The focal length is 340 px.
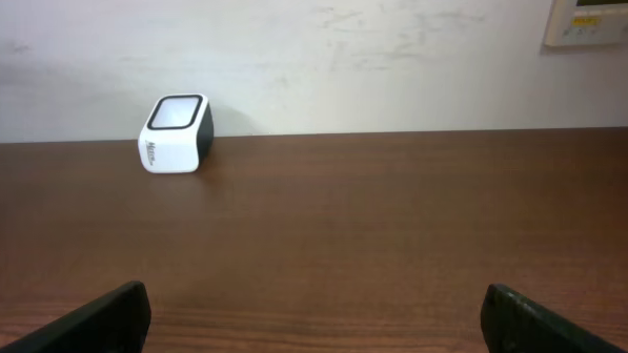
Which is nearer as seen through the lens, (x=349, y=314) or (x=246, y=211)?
(x=349, y=314)

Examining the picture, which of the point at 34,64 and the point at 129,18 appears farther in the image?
the point at 34,64

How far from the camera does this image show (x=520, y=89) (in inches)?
22.83

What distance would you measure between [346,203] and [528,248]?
0.203 metres

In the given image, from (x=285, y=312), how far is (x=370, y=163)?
11.44 inches

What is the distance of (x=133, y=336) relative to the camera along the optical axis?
8.7 centimetres

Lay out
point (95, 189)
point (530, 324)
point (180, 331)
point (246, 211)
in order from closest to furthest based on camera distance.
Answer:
1. point (530, 324)
2. point (180, 331)
3. point (246, 211)
4. point (95, 189)

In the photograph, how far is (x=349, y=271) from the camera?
0.331m

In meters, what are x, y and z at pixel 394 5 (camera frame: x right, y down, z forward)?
(0.125, -0.263, 0.521)

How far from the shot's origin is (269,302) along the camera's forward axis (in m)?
0.303

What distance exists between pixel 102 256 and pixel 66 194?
18.2 centimetres

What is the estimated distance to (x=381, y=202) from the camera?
43.1 centimetres

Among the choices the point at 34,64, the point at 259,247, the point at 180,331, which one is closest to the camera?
the point at 180,331

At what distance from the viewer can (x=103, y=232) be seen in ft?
1.323

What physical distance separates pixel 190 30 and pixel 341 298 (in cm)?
48.3

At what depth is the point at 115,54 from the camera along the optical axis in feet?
1.892

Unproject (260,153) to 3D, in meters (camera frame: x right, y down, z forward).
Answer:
(-0.090, -0.038, 0.572)

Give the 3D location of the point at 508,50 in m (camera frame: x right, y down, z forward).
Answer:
(0.315, -0.204, 0.548)

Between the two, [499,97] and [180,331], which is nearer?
[180,331]

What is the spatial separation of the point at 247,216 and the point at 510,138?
1.526ft

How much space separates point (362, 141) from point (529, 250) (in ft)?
1.041

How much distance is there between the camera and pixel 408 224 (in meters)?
0.390

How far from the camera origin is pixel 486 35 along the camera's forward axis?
0.537 m
